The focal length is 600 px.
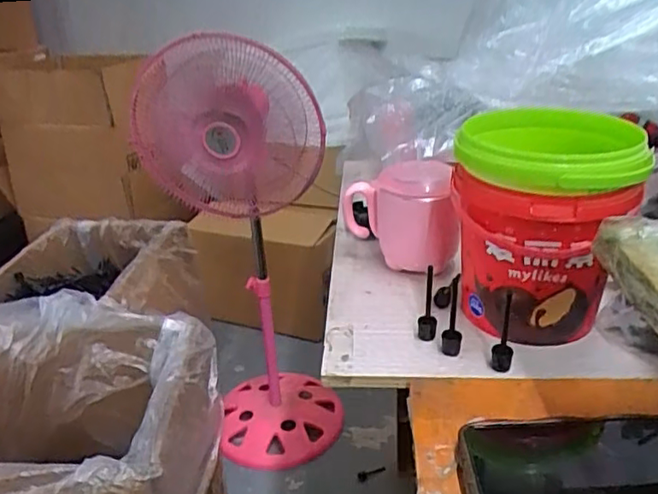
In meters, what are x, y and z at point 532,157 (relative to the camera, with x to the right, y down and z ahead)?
(0.133, -0.058, 0.389)

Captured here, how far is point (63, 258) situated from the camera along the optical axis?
1382 mm

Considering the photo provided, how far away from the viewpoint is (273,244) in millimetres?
1528

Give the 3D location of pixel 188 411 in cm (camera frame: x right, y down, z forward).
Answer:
(-19.5, 22.8, 82.8)

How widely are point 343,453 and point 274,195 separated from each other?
1.910ft

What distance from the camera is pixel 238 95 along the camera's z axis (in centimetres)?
107.9

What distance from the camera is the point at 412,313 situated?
500mm

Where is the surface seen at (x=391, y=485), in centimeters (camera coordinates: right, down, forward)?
(12.7, 48.5, 121.3)

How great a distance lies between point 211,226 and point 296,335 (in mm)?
388

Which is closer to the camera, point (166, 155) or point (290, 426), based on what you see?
point (166, 155)

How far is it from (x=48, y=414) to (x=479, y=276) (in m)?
0.821

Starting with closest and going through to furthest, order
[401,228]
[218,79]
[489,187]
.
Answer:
[489,187]
[401,228]
[218,79]

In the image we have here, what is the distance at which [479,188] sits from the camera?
43.1 centimetres

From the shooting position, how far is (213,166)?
1068 millimetres

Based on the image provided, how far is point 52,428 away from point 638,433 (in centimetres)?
89.6

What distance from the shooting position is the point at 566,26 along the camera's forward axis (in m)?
0.526

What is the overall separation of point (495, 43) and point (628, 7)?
0.117 metres

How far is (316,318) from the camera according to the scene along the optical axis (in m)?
1.618

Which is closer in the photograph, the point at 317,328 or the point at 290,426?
the point at 290,426

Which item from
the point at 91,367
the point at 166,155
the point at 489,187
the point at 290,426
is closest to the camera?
the point at 489,187

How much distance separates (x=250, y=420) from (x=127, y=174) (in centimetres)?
78.6

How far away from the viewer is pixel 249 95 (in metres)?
1.071

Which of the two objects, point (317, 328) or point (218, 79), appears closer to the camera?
point (218, 79)
